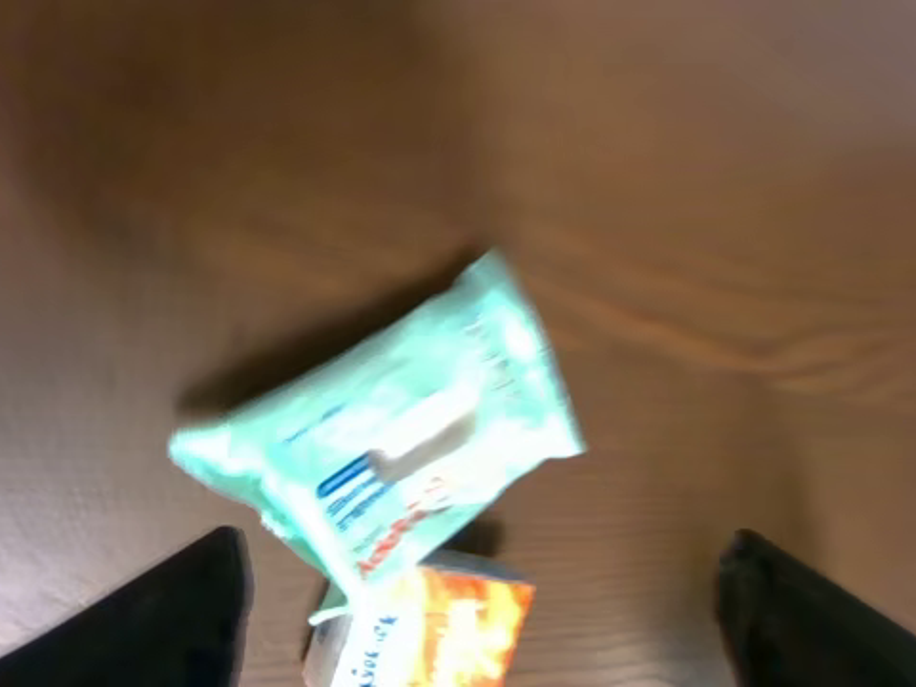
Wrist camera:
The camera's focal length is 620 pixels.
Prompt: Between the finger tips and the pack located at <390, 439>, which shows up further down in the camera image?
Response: the finger tips

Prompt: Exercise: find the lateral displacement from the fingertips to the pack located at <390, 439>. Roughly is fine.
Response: left: 3 cm

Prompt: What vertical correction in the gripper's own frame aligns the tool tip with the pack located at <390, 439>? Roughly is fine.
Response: down: 4 cm

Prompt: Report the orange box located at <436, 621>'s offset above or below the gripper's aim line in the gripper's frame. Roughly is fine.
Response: down: 10 cm

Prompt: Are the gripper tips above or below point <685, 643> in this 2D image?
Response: above

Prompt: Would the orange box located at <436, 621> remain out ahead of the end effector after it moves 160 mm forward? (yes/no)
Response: no

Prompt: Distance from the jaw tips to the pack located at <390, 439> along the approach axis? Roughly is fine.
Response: 9 cm

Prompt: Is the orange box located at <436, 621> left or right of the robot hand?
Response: left

